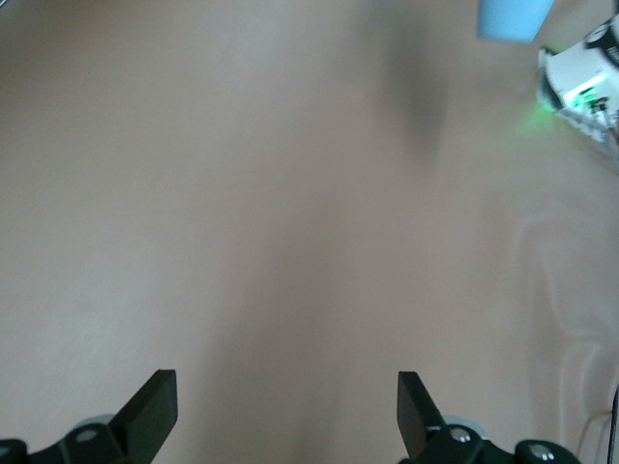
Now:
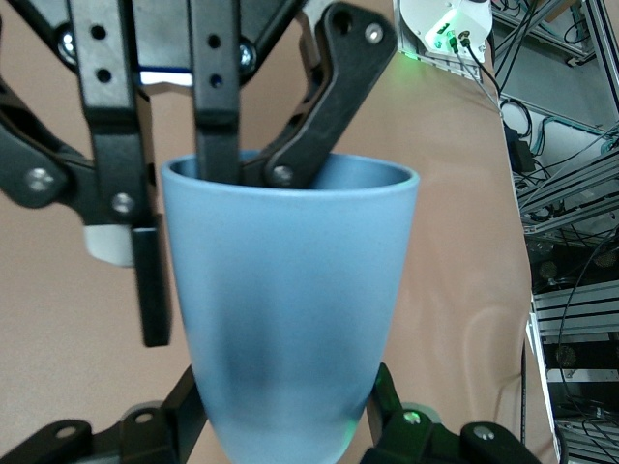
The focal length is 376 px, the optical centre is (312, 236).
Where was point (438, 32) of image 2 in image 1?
[579, 93]
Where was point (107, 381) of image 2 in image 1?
[286, 289]
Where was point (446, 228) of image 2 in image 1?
[560, 260]
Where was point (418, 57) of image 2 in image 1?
[553, 111]
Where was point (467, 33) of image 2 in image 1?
[606, 99]
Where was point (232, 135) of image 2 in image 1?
moved
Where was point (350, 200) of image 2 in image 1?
out of view
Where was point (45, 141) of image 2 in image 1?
moved
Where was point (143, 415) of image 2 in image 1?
on the gripper
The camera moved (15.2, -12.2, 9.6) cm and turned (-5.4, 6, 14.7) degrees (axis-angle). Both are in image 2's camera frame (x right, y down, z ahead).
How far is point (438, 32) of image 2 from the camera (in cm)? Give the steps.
In image 1: (579, 93)
Lens distortion: small
With the camera's turn undone = (579, 93) rotated by (5.4, -6, -14.7) degrees = (487, 3)
Disparity in x = 487 − 438 = 49 px
Pixels from centre = 487 − 312 = 175 px
Depth = (focal length × move right − pixels from centre × move ahead) / disparity = (376 × 15.2 − 175 × 9.6) / 49 = (5715.2 − 1680) / 49 = 4035.2 / 49 = 82.4 cm
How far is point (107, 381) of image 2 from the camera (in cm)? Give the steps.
In image 1: (286, 289)
Lens distortion: small
With the camera's turn undone = (286, 289) rotated by (5.4, -6, -14.7) degrees = (257, 264)
Disparity in x = 257 − 107 = 150 px
Pixels from centre = 257 − 312 = -55 px
Depth = (focal length × move right − pixels from centre × move ahead) / disparity = (376 × 15.2 − (-55) × 9.6) / 150 = (5715.2 − (-528)) / 150 = 6243.2 / 150 = 41.6 cm
